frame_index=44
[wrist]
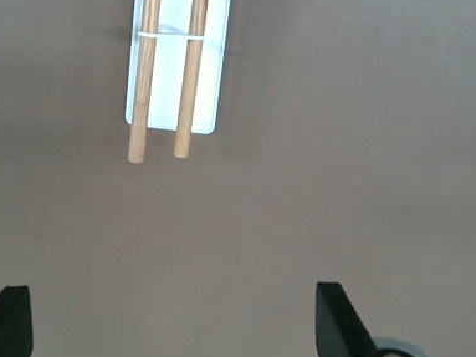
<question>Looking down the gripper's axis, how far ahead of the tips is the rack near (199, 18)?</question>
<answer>Around 29.1 centimetres to go.</answer>
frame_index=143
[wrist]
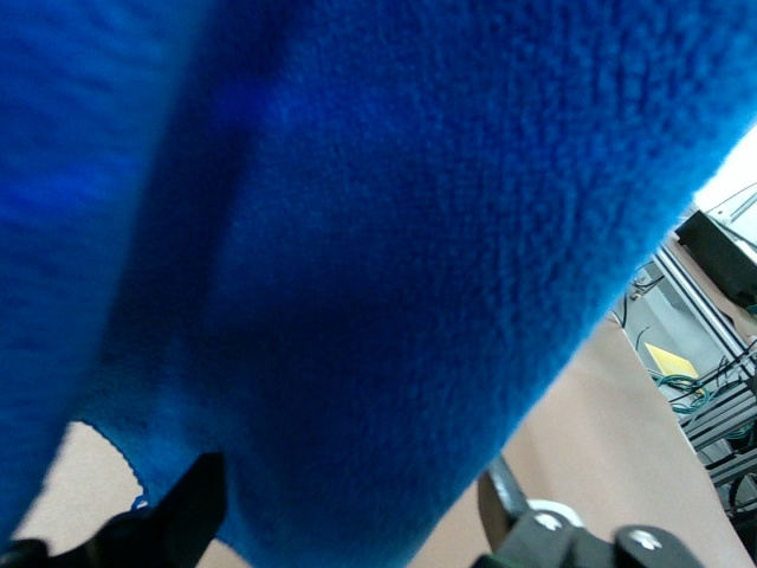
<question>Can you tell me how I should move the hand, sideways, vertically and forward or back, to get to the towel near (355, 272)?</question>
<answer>0.5 centimetres to the right, 7.1 centimetres up and 5.9 centimetres back in the hand's frame.</answer>
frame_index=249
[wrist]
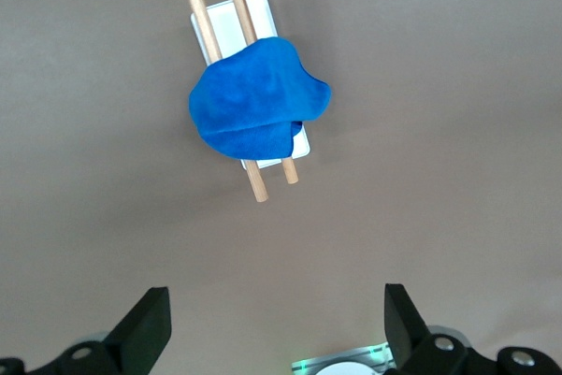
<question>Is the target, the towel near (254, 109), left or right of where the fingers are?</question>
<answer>Easy: left.</answer>
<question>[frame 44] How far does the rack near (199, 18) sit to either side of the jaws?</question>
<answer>0.3 centimetres to the right, approximately.</answer>
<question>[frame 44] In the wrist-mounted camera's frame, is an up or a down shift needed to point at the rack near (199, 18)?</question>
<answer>The answer is up.</answer>
